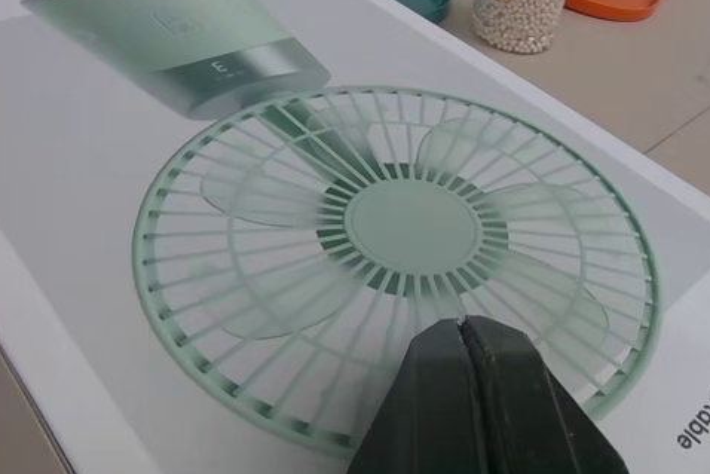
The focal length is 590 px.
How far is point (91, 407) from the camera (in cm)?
9.2
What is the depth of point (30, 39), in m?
0.150
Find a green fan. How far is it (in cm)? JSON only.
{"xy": [330, 220], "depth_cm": 12.7}
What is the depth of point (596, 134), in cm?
16.4
